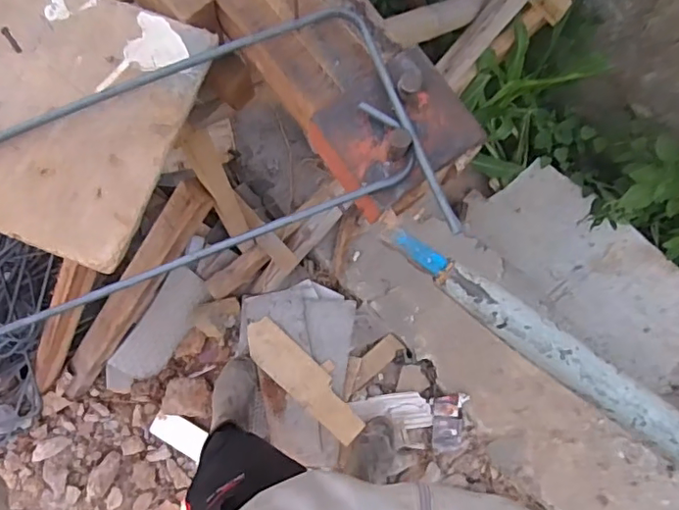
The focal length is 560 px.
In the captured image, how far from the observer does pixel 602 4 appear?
5.137 feet

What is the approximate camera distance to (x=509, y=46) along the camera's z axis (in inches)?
58.65

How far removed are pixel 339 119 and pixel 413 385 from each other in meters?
1.05

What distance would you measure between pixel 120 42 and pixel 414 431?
3.767 ft

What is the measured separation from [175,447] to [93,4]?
113.0 centimetres

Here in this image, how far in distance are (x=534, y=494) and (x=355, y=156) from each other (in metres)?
1.19

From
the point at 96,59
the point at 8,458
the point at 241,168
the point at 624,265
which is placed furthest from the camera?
the point at 624,265

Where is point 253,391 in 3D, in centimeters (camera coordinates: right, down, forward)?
(-20.9, 32.9, 131.9)

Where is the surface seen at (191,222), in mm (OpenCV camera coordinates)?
(-273, -59, 1010)

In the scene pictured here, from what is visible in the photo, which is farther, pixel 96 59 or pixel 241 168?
pixel 241 168

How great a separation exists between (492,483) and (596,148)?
1047mm

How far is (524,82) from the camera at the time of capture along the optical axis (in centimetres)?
155.2

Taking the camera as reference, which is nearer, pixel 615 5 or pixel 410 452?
pixel 410 452

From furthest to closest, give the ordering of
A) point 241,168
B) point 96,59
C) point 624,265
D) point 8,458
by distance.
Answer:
point 624,265
point 241,168
point 8,458
point 96,59

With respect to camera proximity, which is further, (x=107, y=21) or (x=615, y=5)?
(x=615, y=5)

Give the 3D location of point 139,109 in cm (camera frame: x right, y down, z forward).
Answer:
(-15.3, -11.1, 41.9)

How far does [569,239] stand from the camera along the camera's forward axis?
1.73 m

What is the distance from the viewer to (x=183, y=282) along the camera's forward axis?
4.395 ft

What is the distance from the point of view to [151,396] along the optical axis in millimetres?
1350

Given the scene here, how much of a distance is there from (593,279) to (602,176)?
32.7 centimetres

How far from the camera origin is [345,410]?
1.33 meters

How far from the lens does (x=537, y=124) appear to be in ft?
5.63

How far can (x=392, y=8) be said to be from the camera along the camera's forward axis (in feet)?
6.81
